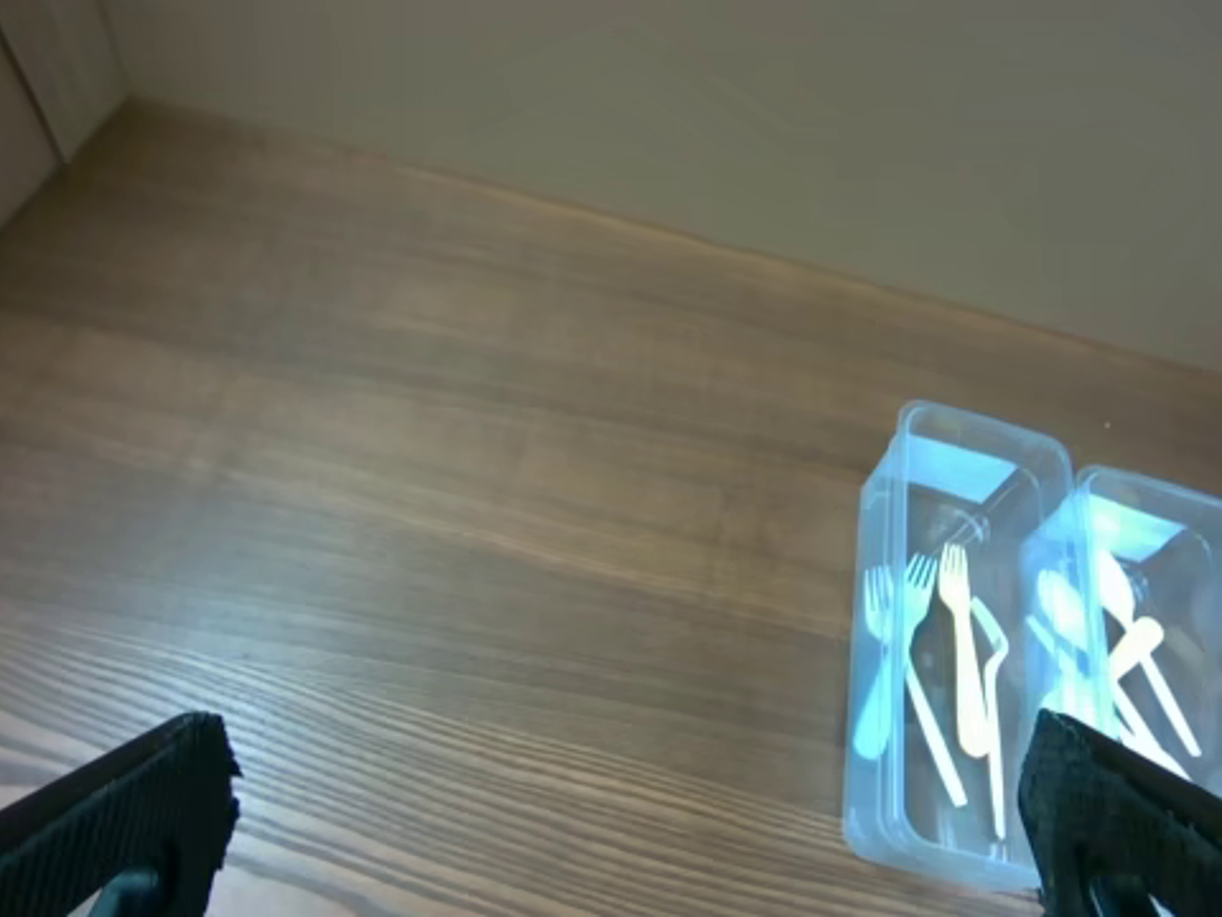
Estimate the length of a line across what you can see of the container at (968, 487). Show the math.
Actual span ≈ 16.5 cm
Edge pixels: (855, 640), (1106, 653)
Span in pixels = sqrt((1106 - 855)^2 + (653 - 640)^2) = 251 px
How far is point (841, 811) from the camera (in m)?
0.54
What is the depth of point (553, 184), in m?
0.79
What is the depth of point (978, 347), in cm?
79.6
